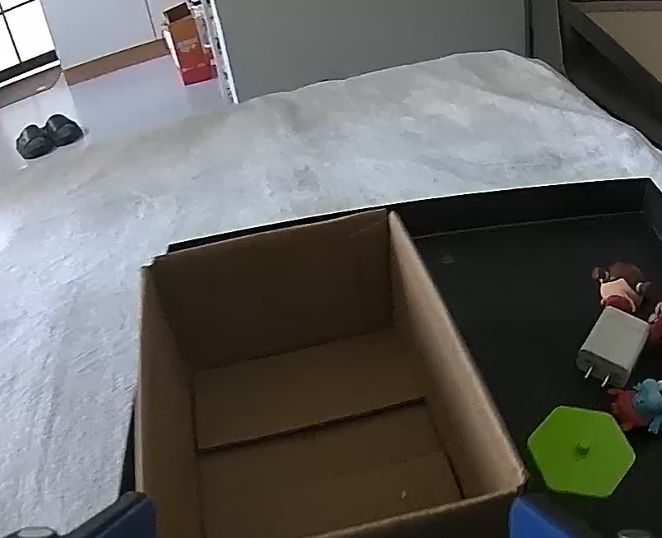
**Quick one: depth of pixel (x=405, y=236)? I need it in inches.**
~13 inches

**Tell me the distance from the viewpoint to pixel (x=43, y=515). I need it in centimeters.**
~33 centimeters

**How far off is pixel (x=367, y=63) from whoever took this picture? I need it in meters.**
~1.69 meters

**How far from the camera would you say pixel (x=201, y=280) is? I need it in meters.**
~0.36 meters

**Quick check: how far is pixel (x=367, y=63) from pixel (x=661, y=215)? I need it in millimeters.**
~1369 millimeters

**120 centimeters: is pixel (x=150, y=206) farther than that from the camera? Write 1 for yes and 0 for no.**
0

